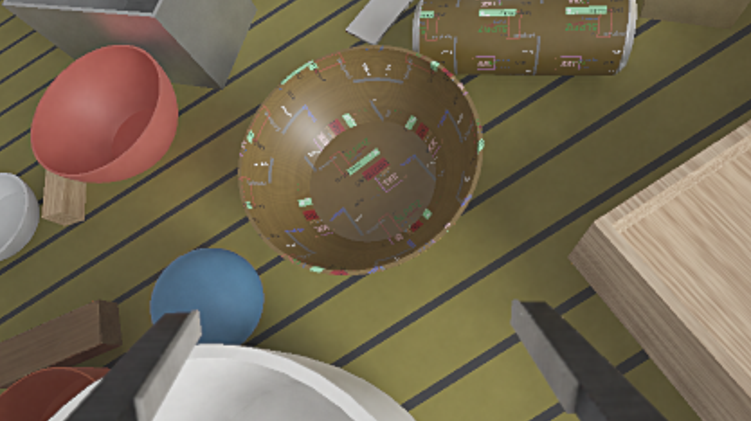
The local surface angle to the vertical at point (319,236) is 40°.
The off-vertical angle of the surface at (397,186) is 90°.
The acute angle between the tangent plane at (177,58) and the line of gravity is 0°.
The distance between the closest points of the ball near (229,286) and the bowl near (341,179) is 0.9 inches.
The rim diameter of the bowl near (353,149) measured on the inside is 5.8 inches.
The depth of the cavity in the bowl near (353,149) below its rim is 1.8 inches.
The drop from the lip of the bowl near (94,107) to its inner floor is 2.0 inches.
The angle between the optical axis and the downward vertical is 22°.
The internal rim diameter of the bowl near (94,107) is 4.2 inches.
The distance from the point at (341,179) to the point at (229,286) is 4.2 inches.
